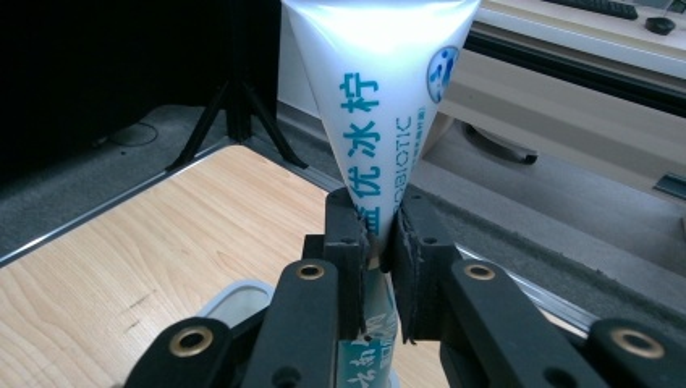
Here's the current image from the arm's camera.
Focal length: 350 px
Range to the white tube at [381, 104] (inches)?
3

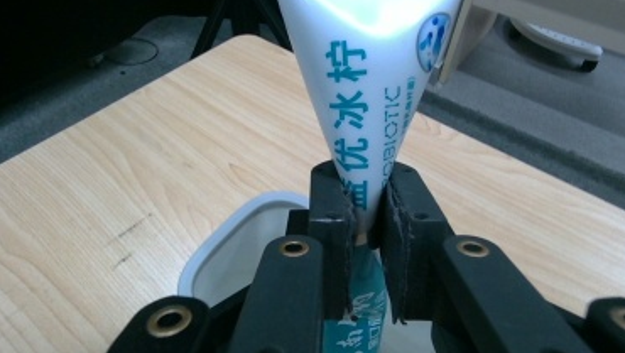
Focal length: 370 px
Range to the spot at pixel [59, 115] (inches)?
50

